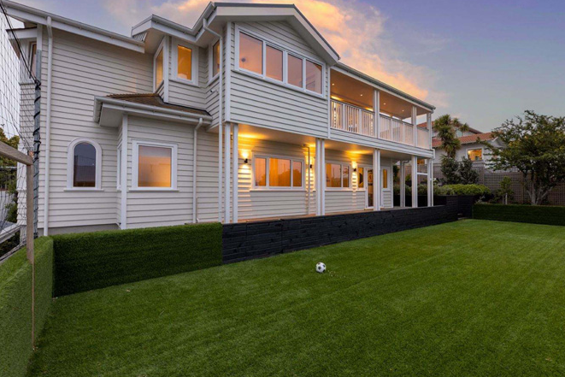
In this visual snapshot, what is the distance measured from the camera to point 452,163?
1685 centimetres

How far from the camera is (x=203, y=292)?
163 inches

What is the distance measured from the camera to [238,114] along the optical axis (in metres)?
6.73

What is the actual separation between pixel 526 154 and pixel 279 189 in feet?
42.3

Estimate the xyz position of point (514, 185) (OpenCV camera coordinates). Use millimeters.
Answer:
(13483, -206, 14634)

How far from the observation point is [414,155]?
40.3 ft

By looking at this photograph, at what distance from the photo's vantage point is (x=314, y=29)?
26.1ft

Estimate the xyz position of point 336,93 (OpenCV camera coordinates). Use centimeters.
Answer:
(245, -431, 1154)

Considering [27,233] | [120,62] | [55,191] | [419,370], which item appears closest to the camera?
[419,370]

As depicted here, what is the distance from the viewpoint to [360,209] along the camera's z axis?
39.2ft

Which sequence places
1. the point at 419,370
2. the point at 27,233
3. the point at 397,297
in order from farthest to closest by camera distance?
1. the point at 397,297
2. the point at 27,233
3. the point at 419,370

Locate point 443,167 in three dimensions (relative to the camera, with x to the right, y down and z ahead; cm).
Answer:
(1105, -142, 1736)

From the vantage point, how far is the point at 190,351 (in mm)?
2586

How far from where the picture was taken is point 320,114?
8614mm

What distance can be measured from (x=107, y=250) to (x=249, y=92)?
4.88 m

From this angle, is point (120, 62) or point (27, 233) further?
point (120, 62)

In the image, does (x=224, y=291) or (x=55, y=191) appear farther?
(x=55, y=191)

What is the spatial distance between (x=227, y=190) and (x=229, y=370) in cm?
471

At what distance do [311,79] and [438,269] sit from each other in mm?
6861

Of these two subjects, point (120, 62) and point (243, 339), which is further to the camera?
point (120, 62)

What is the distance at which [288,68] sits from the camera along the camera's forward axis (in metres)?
8.00

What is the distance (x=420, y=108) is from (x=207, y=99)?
1078 centimetres

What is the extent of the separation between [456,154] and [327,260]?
23651 millimetres
